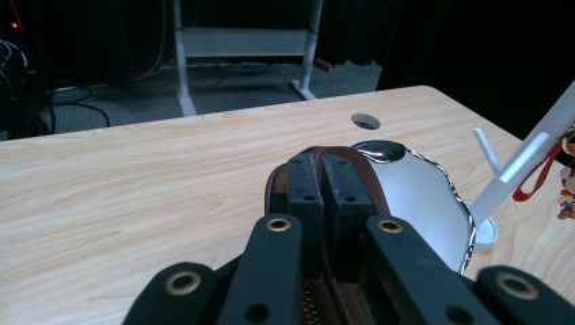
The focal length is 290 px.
what is distance of the tray at pixel (426, 203) to the camera
9.3 inches
For this image, determine the depth of the spot at pixel (494, 304).
2.1 inches
The spot at pixel (414, 77) or the spot at pixel (167, 72): which one is farther away from the camera?
the spot at pixel (167, 72)
What's the range from the camera to the spot at pixel (351, 57)?
87.8 inches
how far apart the spot at pixel (472, 178) and the spot at pixel (63, 180)
19.9 inches
Looking at this photo, what's the depth of the spot at pixel (472, 178)?
16.2 inches
How far away from the viewer does the spot at pixel (209, 77) sit?
71.5 inches
What depth would a depth sensor at the camera report for the spot at pixel (63, 180)?
11.9 inches
